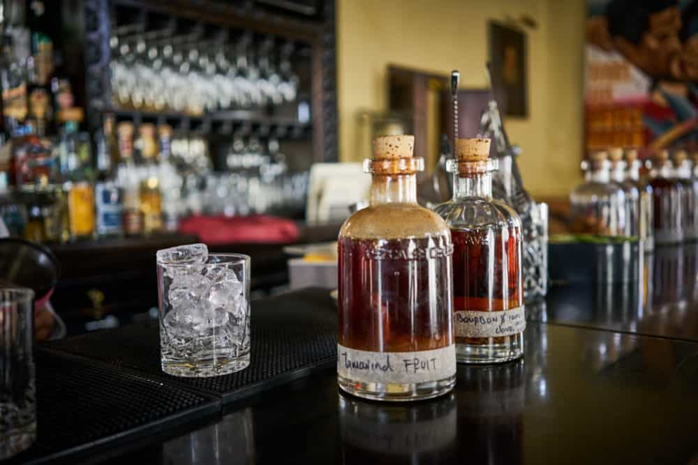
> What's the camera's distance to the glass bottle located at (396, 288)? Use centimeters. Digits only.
86.9
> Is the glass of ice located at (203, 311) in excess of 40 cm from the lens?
Yes.
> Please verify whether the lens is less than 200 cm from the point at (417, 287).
Yes.
